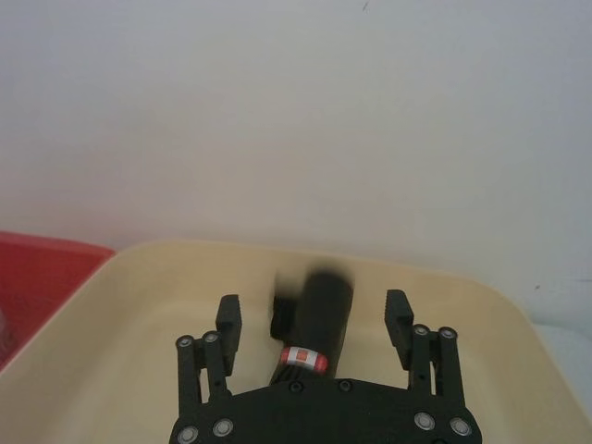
camera range to the spot at pixel <47, 285> (millimeters)	368
camera-to-spot at pixel <361, 216> distance (millimeters)	358
distance camera to the spot at pixel <117, 316> (millimeters)	310
the spot at pixel <127, 425> z distance from camera (millimeters)	268
